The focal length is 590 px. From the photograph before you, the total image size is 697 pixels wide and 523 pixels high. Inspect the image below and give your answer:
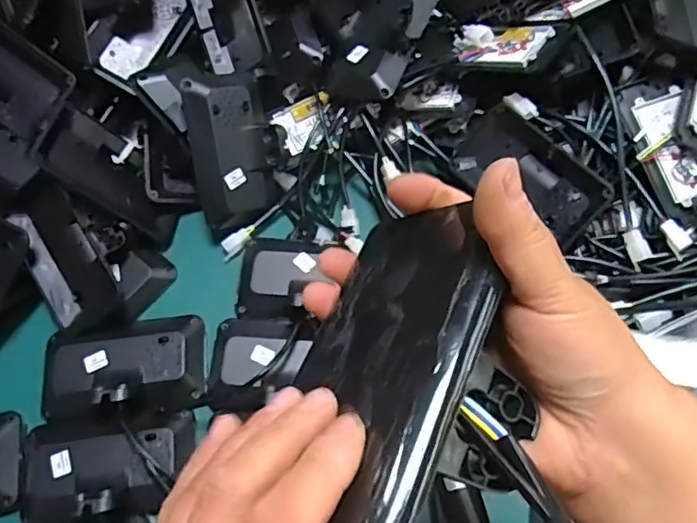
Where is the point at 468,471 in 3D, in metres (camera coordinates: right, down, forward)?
(0.044, 0.077, 0.217)

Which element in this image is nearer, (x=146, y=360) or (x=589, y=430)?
(x=589, y=430)

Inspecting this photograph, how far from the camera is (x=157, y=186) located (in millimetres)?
658

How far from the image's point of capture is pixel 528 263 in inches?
8.27

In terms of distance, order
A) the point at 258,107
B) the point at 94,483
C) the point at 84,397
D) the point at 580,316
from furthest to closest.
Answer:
the point at 258,107 → the point at 84,397 → the point at 94,483 → the point at 580,316

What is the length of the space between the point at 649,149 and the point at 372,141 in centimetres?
28.6

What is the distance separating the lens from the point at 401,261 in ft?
0.845

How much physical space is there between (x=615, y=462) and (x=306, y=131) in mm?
536

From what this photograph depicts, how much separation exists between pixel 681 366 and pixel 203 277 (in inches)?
18.23

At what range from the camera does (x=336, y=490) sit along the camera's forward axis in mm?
188

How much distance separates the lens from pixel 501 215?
20.5 centimetres

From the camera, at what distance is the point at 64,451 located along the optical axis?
0.557 m

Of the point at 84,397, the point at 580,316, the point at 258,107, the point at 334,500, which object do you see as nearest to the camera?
the point at 334,500

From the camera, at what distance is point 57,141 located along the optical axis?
0.608 meters

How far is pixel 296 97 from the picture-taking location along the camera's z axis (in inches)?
27.20

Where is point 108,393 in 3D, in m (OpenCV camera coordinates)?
(-0.220, 0.121, 0.544)

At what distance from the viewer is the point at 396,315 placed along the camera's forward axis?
23.4 centimetres

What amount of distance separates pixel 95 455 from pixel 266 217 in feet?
0.972

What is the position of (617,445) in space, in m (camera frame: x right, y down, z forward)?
(0.099, 0.068, 0.218)

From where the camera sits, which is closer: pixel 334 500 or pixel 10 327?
pixel 334 500

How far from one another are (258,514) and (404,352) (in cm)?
7.4

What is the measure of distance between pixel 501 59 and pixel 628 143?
157mm

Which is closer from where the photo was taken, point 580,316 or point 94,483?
point 580,316
